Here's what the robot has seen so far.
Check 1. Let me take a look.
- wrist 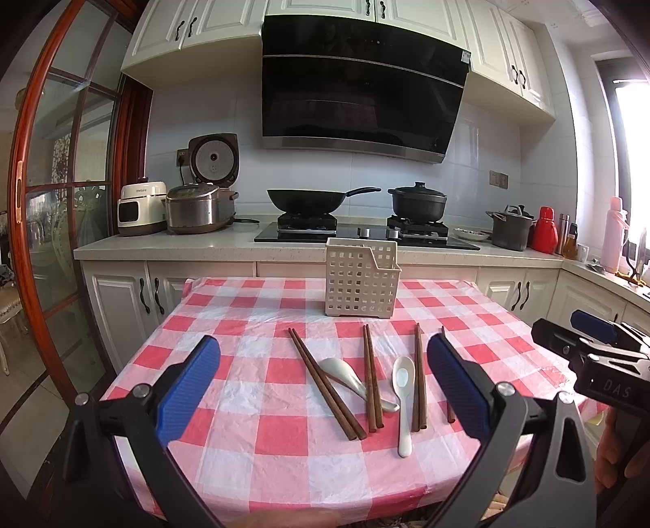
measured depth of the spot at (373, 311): 49.5 cm
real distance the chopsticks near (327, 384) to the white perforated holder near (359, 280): 22.2 cm
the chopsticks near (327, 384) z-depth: 30.9 cm
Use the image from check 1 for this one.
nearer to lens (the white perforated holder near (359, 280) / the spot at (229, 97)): the white perforated holder near (359, 280)
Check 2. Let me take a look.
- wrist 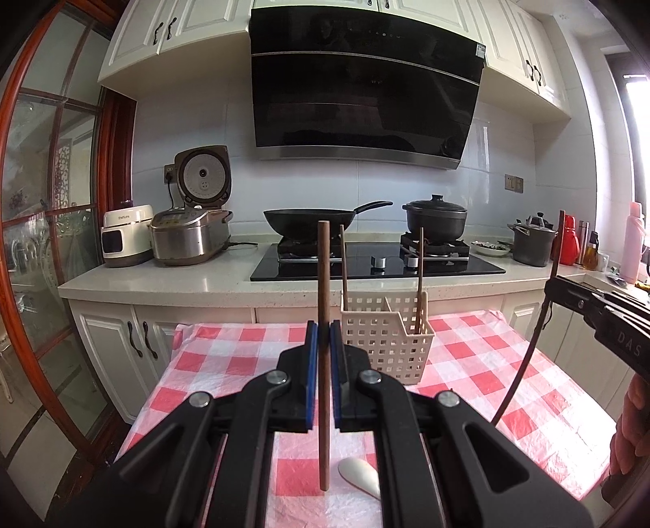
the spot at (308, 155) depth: 94.5 cm
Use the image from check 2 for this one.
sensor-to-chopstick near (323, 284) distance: 13.2 cm
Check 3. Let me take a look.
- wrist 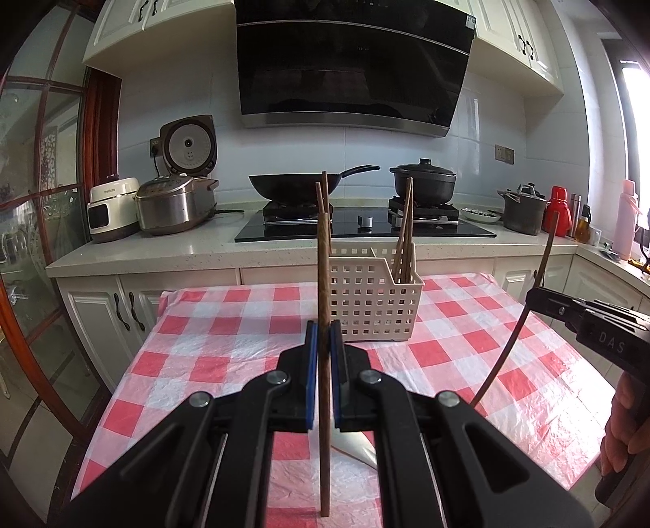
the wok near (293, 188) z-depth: 70.5 cm
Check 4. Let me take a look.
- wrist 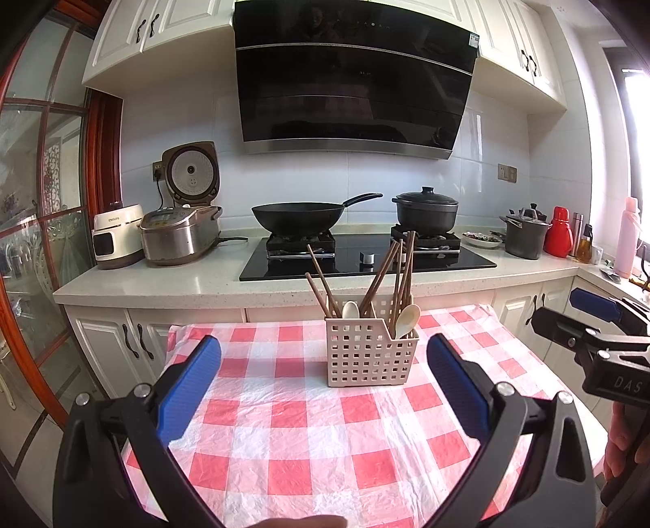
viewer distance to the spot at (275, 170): 101.8 cm
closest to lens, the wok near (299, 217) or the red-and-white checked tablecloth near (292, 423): the red-and-white checked tablecloth
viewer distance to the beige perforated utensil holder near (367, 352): 36.9 cm
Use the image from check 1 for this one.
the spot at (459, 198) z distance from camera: 127.6 cm
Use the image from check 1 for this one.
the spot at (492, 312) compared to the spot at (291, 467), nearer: the spot at (291, 467)
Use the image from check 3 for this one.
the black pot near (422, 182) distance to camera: 74.7 cm
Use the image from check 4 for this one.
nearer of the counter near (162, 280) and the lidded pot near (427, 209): the counter
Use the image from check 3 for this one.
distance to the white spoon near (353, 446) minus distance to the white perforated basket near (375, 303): -14.7 cm
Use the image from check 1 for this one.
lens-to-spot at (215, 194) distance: 85.8 cm
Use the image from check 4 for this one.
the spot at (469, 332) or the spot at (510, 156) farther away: the spot at (510, 156)
